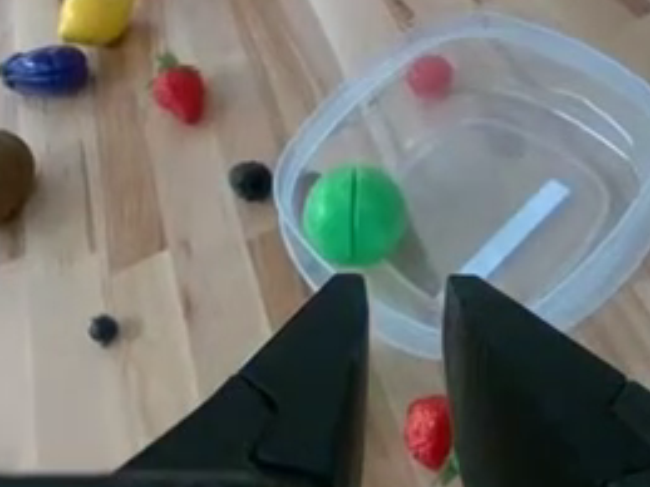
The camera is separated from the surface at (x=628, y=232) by 14.8 inches.
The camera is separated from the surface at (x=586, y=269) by 14.7 inches.
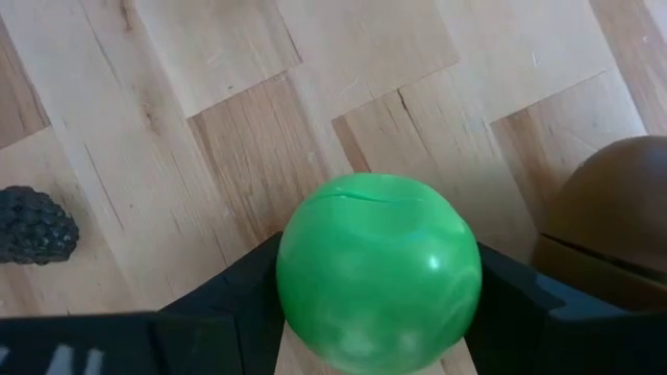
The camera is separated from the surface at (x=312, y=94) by 4.4 inches.
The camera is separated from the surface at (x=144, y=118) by 4.5 inches.
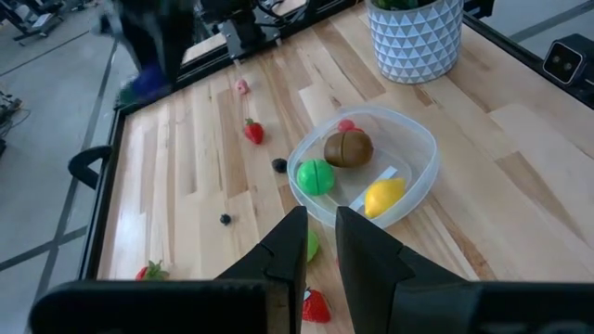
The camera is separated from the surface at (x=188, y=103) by 26.1 inches.
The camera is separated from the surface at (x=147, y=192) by 21.3 inches.
